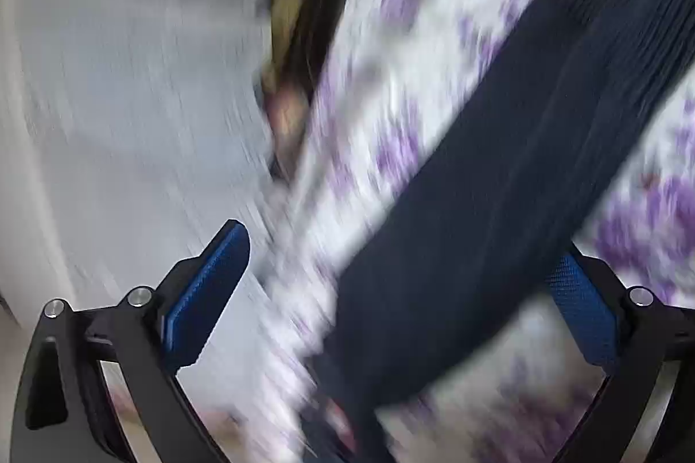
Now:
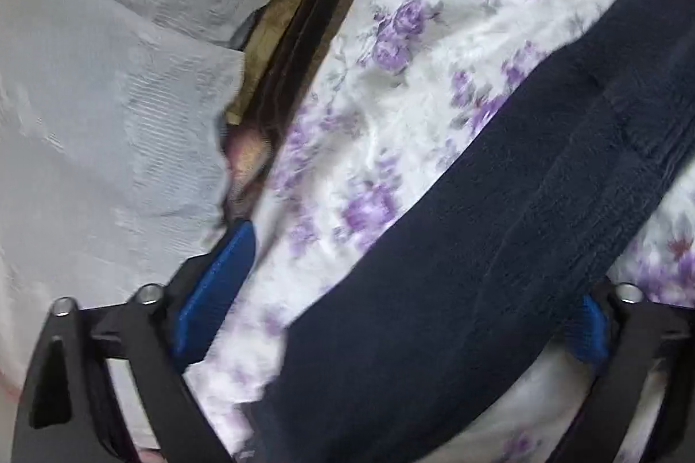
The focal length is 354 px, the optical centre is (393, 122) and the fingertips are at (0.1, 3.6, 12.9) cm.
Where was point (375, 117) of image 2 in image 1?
[393, 67]
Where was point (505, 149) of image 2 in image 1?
[505, 91]
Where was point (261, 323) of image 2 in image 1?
[314, 271]
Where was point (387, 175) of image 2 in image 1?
[410, 121]
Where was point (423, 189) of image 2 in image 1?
[442, 129]
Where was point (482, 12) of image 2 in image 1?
out of view
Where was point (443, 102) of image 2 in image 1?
[452, 47]
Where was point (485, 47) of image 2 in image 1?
out of view
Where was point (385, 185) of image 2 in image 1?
[410, 130]
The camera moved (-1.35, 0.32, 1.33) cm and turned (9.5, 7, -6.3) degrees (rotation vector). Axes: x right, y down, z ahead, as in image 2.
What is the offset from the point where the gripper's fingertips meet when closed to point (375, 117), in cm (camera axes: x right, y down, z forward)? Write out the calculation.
In image 1: (393, 67)
Lens distortion: small
Without the rotation = (393, 67) rotated by (-9.5, -7, 6.3) degrees = (353, 124)
Shift in x = 353 - 375 = -22 px
Pixels from centre = 353 - 393 = -40 px
Depth = (focal length · move right - pixels from centre · move ahead) / shift = (354 · (-1.35) - (-40) · 1.33) / (-22) = (-477.9 - (-53.2)) / (-22) = -424.7 / (-22) = 19.3 cm
Right of the camera = (x - centre x) · depth / focal length = (375 - 393) · 19.3 / 354 = -1.0 cm
Down from the camera = (y - centre y) · depth / focal length = (117 - 122) · 19.3 / 354 = -0.3 cm
From the fingertips = (right, down, depth) - fingertips = (-1.0, -0.3, 19.3) - (0.1, 3.6, 12.9) = (-1.1, -3.9, 6.4) cm
If I closed now, would that point be between the fingertips? no
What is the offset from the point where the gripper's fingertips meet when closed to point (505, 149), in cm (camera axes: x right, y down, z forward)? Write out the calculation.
In image 1: (505, 91)
Lens distortion: small
Without the rotation = (505, 91) rotated by (-9.5, -7, 6.3) degrees = (459, 160)
Shift in x = 459 - 505 = -46 px
Pixels from centre = 459 - 393 = 66 px
Depth = (focal length · move right - pixels from centre · move ahead) / shift = (354 · (-1.35) - 66 · 1.33) / (-46) = (-477.9 - 87.78) / (-46) = -565.68 / (-46) = 12.3 cm
Right of the camera ≈ 4.1 cm
Down from the camera ≈ 1.0 cm
From the fingertips = (right, down, depth) - fingertips = (4.1, 1.0, 12.3) - (0.1, 3.6, 12.9) = (4.0, -2.6, -0.6) cm
If I closed now, would that point be between the fingertips? no
